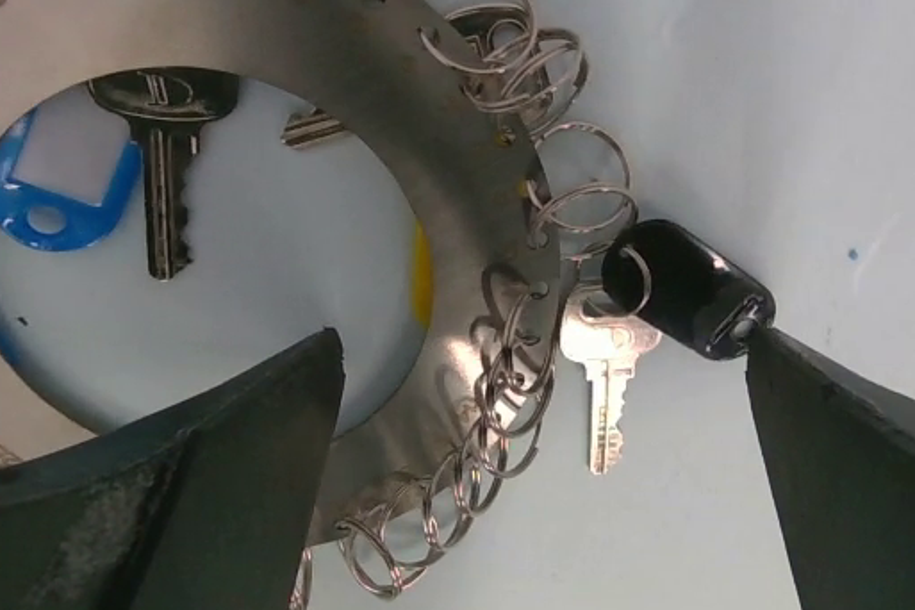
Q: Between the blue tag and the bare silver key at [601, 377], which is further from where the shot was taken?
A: the bare silver key
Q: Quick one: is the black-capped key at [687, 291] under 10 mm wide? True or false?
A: false
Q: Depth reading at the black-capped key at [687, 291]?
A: approx. 151 mm
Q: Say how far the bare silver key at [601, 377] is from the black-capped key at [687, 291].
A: approx. 30 mm
